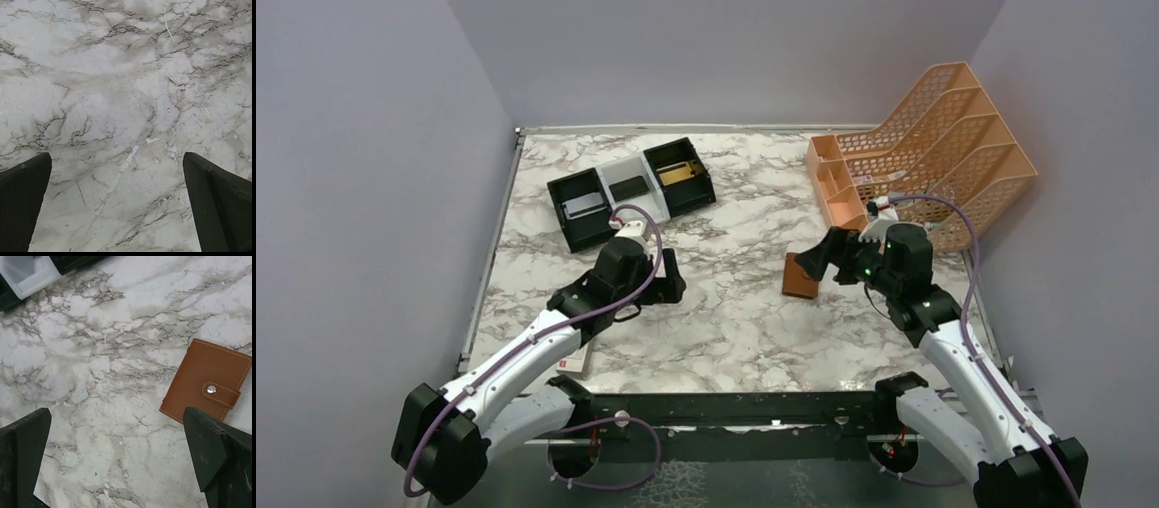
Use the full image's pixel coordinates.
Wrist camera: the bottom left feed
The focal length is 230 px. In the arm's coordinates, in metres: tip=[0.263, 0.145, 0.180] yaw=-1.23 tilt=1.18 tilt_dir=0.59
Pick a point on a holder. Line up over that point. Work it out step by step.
Holder: pixel (208, 381)
Going straight down, the gripper lands at: (189, 423)
Offset right in the image ≈ 0.032 m
Offset up in the image ≈ 0.047 m
Image right, in the arm's axes = (cos(yaw), sin(yaw)) = (cos(-1.23), sin(-1.23)) = (0.334, -0.942)
Image up, in the arm's axes = (-sin(yaw), cos(yaw)) = (0.942, 0.334)
Move = offset right × image right + offset up × image up = 0.032 × (0.334, -0.942) + 0.047 × (0.942, 0.334) = (0.055, -0.014) m
Target = tip + move = (0.263, 0.145) + (0.055, -0.014) = (0.318, 0.131) m
Length of the move = √(0.055² + (-0.014)²) = 0.057 m
Lined up to begin with (within 0.02 m)? 0.057 ≥ 0.02, so no
